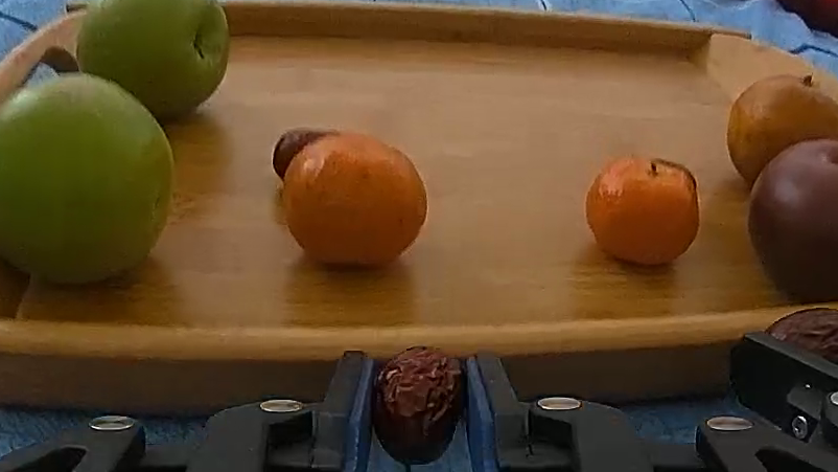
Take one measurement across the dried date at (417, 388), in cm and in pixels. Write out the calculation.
Physical size ≈ 2.3 cm
Edge pixels: (417, 347), (417, 464)
Size in pixels = 464 - 347 = 117 px
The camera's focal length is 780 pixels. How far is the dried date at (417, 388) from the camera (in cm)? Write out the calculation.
Distance from the camera = focal length · physical size / size in pixels = 780 · 2.3 / 117 = 15.3 cm
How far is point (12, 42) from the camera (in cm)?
35.8
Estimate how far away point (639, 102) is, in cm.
35.7
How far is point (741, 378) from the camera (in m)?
0.176
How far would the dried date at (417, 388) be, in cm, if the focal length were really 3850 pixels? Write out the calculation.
Distance from the camera = focal length · physical size / size in pixels = 3850 · 2.3 / 117 = 75.7 cm
